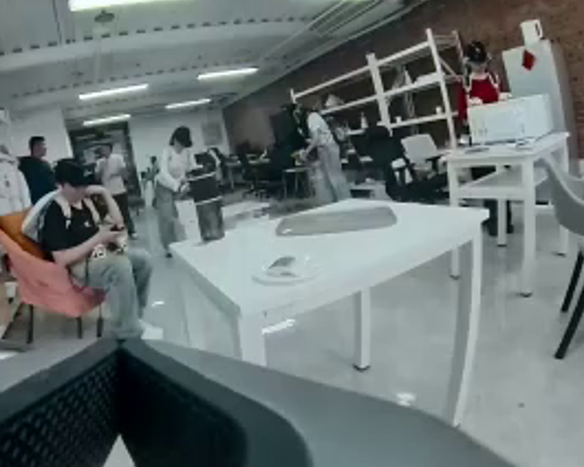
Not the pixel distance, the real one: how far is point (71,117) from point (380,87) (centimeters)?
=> ~470.6 cm
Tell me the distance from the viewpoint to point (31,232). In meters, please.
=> ~1.720 m
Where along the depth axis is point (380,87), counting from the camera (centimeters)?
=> ~463.0 cm
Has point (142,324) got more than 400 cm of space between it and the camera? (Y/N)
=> N
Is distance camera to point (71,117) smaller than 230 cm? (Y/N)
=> N
